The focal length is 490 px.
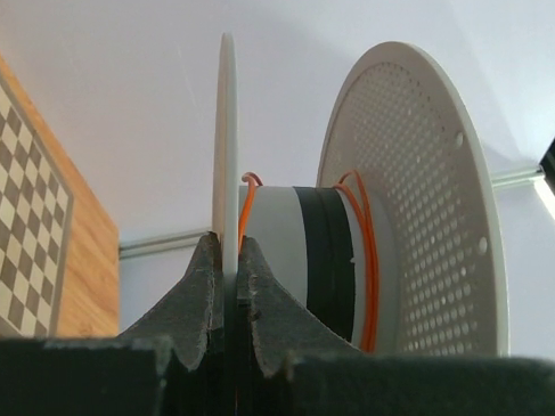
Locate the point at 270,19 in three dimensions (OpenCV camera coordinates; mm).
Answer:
(-10, -259, 671)

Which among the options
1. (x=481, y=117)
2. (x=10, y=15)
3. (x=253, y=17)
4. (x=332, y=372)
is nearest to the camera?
(x=332, y=372)

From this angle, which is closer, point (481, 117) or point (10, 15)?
point (10, 15)

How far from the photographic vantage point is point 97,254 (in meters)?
0.881

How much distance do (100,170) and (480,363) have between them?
894mm

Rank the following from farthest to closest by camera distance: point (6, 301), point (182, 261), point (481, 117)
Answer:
point (182, 261)
point (481, 117)
point (6, 301)

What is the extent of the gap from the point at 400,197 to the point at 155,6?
55.3 cm

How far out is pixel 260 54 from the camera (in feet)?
2.359

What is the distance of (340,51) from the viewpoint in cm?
74.7

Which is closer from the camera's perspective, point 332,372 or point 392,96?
point 332,372

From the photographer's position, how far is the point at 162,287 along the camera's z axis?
1.059 meters

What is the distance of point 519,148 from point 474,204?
3.492ft

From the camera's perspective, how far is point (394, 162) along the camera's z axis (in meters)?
0.172

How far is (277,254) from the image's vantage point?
0.167 m

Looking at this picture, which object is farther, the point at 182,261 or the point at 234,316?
the point at 182,261

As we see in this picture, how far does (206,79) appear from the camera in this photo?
73.7 cm

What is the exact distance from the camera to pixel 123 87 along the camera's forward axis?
71.3 centimetres

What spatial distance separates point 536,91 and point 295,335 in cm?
99.1

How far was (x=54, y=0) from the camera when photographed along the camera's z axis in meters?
0.576

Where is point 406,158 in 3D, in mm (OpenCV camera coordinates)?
(41, -16, 163)

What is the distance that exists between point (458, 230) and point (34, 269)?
1.819ft

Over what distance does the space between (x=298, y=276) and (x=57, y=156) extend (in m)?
0.700

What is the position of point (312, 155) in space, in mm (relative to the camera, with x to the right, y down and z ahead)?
(65, -101, 955)
